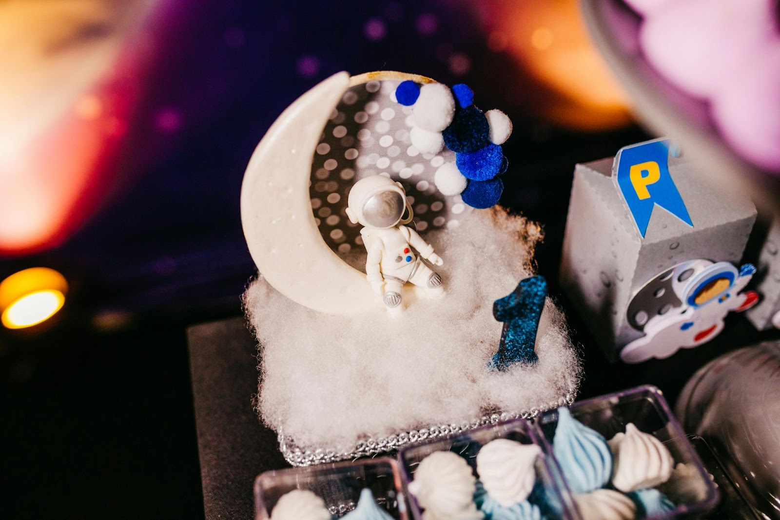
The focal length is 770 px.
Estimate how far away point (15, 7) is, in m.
0.336
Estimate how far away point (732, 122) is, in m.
0.195
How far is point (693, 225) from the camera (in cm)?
35.7
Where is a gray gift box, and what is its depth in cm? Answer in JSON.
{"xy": [635, 257], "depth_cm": 35.6}
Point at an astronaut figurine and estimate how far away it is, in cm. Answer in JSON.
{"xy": [392, 240], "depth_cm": 33.3}
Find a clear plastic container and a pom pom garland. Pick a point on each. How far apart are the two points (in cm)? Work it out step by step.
Clear plastic container: pixel (646, 421), depth ≈ 32.6 cm
Pom pom garland: pixel (459, 140), depth ≈ 31.9 cm
Gap in the image plane ≈ 14.3 cm
Depth gap = 32.6 - 31.9 = 0.7 cm
Straight-line distance = √(gap in the image plane² + depth gap²) = √(14.3² + 0.7²) = 14.3 cm
